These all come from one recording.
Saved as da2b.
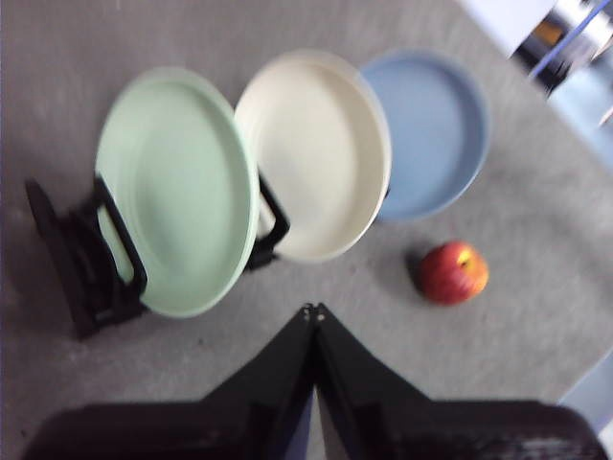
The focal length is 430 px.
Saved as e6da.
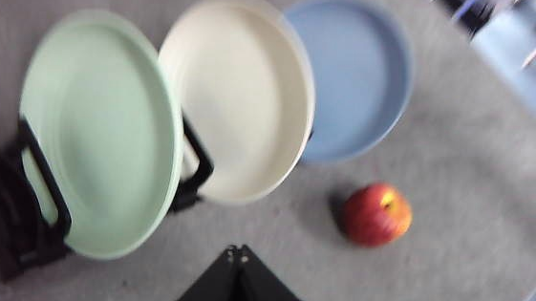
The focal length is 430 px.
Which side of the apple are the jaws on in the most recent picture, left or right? left
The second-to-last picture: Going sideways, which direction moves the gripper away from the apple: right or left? left
